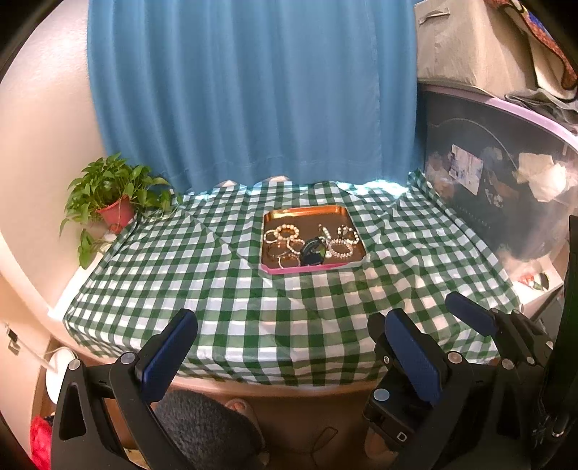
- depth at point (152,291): 18 inches
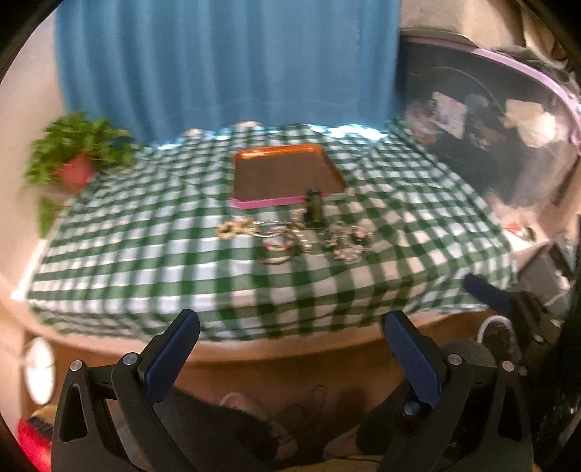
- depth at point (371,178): 20 inches
